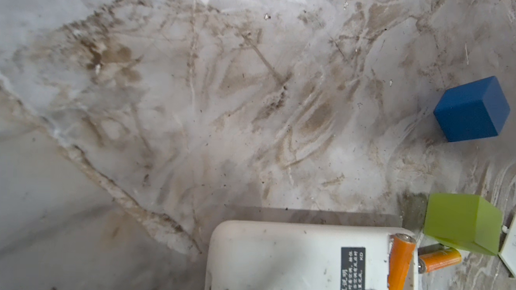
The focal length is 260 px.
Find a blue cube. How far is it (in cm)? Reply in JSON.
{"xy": [473, 110], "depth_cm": 18.3}
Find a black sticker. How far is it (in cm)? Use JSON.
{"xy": [354, 253], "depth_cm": 13.5}
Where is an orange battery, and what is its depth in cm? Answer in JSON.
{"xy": [403, 245], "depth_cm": 14.4}
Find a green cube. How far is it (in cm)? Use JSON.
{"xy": [462, 220], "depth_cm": 17.0}
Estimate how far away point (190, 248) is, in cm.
11.9
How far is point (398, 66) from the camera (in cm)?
18.9
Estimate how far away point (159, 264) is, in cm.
11.3
